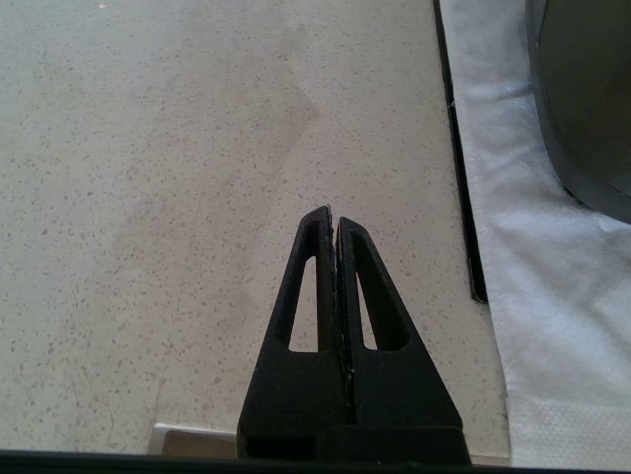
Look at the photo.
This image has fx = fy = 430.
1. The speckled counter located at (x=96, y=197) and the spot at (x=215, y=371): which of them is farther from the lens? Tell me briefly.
The speckled counter located at (x=96, y=197), I'd say.
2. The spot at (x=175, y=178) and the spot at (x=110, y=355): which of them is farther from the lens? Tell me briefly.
The spot at (x=175, y=178), I'd say.
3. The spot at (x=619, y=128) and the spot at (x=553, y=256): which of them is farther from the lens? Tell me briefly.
The spot at (x=553, y=256), I'd say.
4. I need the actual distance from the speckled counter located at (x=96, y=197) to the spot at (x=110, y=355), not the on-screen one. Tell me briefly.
Just about 0.118 meters.
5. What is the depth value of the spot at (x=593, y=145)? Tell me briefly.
Around 0.285 meters.
